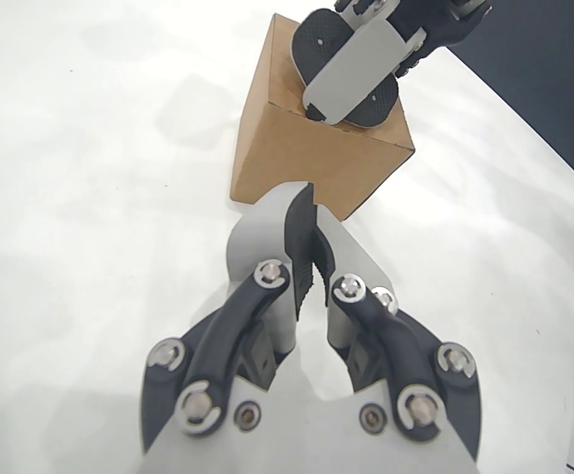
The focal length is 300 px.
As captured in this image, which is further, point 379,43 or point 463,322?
point 463,322

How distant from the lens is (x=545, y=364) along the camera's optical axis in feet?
0.729

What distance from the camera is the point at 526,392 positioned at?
20.2 centimetres

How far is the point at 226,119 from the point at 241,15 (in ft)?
0.524

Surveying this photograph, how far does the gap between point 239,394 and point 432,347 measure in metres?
0.050

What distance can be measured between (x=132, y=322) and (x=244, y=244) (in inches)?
3.47

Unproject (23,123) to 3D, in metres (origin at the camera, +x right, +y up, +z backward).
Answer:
(-0.148, 0.063, -0.162)

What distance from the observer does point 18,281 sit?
131 millimetres

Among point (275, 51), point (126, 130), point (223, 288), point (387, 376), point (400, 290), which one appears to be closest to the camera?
point (387, 376)

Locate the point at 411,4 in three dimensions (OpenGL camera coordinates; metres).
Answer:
(0.045, 0.084, -0.094)

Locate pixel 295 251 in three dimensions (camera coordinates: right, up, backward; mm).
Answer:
(3, -4, -94)

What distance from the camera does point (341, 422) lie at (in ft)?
0.196

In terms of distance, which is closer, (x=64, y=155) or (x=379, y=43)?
(x=379, y=43)

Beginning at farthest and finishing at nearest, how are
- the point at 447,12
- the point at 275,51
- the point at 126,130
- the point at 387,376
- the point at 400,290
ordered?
the point at 400,290, the point at 126,130, the point at 275,51, the point at 447,12, the point at 387,376

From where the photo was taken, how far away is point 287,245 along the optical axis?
8.5 centimetres

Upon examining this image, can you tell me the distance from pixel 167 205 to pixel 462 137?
0.355 metres

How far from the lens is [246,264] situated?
84 mm

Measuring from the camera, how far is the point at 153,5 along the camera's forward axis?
247 millimetres

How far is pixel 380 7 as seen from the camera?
99 mm

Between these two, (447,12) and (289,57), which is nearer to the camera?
(447,12)

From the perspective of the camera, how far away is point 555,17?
67.5 cm

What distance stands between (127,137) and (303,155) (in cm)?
11.4

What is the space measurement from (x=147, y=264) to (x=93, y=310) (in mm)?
29
